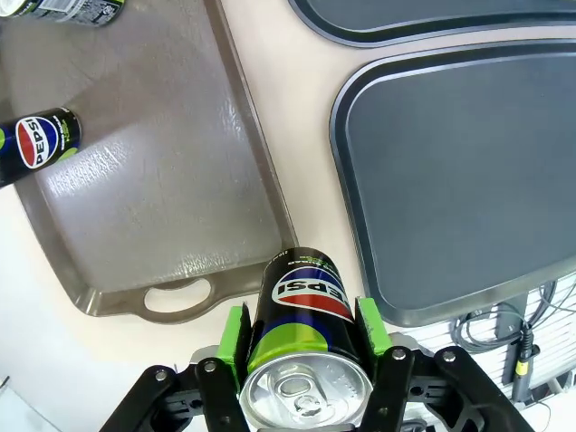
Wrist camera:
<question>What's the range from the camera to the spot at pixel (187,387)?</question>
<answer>99 millimeters</answer>
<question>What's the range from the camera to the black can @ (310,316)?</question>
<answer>126 millimeters</answer>
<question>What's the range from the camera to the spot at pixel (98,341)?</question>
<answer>397 millimeters</answer>
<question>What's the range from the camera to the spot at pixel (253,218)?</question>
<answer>295 millimeters</answer>
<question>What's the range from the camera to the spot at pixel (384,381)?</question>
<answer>89 millimeters</answer>
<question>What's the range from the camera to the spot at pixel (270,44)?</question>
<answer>239 millimeters</answer>
